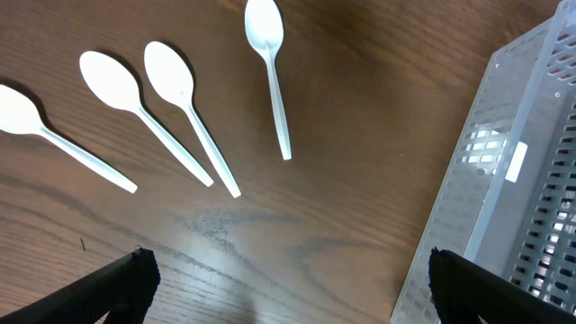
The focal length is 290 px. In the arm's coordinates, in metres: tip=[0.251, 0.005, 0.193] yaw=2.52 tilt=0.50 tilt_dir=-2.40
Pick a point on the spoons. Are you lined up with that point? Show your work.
Spoons: pixel (180, 99)
Going straight down, the gripper lands at: (267, 201)
Offset right in the image ≈ -0.086 m
Offset up in the image ≈ 0.101 m
Image right, in the arm's axes = (cos(yaw), sin(yaw)) = (cos(2.52), sin(2.52)) = (-0.813, 0.582)
Image up, in the arm's axes = (-sin(yaw), cos(yaw)) = (-0.582, -0.813)
Move = offset right * image right + offset up * image up = -0.086 * (-0.813, 0.582) + 0.101 * (-0.582, -0.813) = (0.011, -0.132) m
Target = tip + move = (0.251, 0.005) + (0.011, -0.132) = (0.262, -0.127) m
Length of the move = sqrt(0.011^2 + (-0.132)^2) = 0.132 m
Lined up (within 0.02 m)? 0.132 >= 0.02, so no
